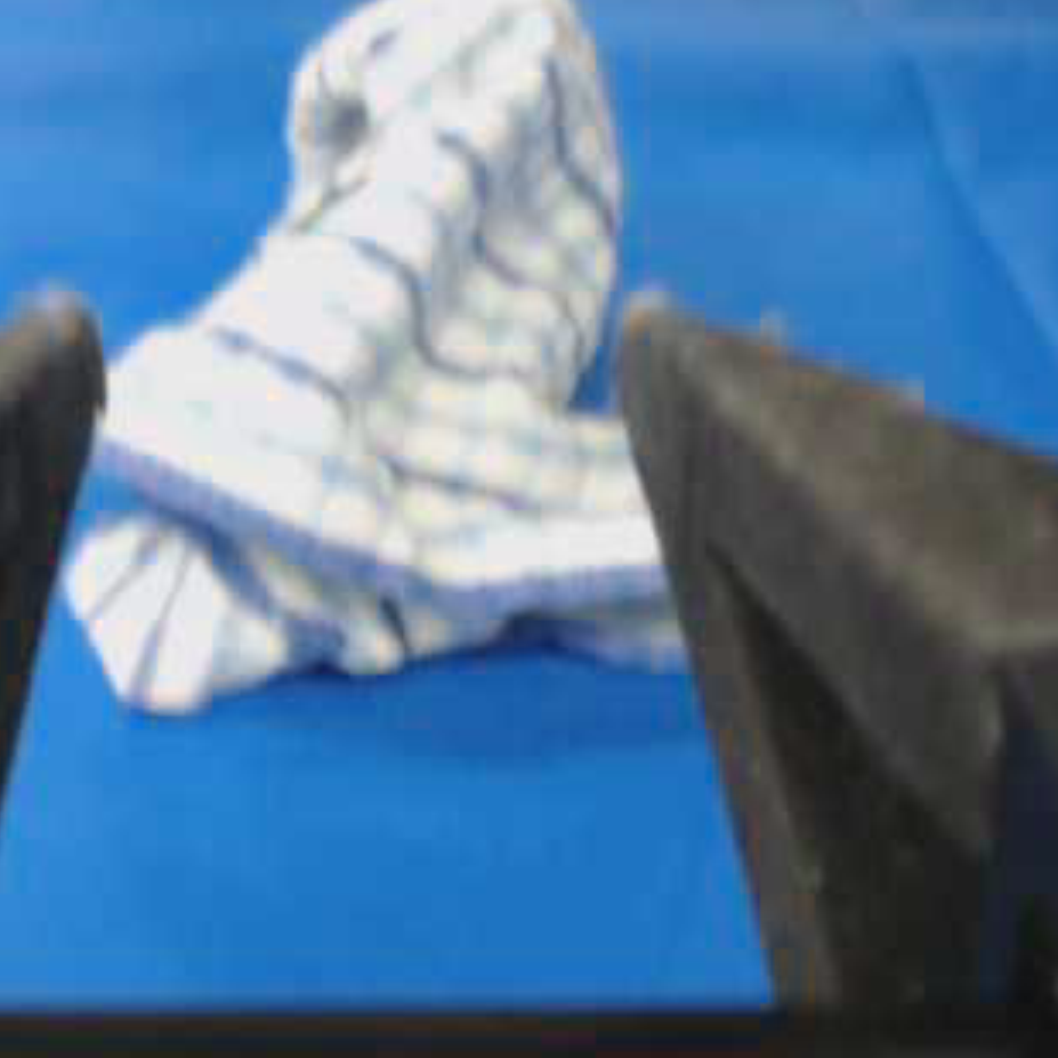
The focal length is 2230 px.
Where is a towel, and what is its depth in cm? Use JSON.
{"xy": [350, 450], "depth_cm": 40.1}
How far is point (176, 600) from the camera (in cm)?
42.7
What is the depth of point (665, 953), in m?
0.38
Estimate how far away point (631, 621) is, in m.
0.43
